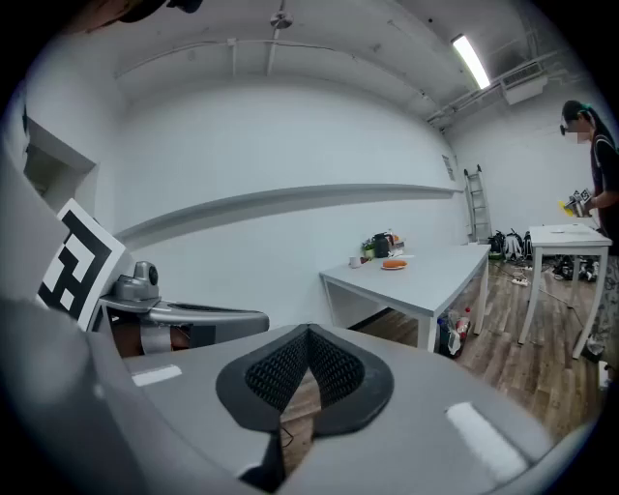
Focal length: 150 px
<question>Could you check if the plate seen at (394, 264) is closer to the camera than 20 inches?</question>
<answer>no</answer>
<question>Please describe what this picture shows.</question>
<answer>The picture shows a wide-angle view past grey gripper jaws with black textured fingertips into a white-walled room with a wooden floor, where several items rest on a table and a person in dark clothing stands at another table on the right.</answer>
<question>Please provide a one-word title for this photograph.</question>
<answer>Workspace</answer>
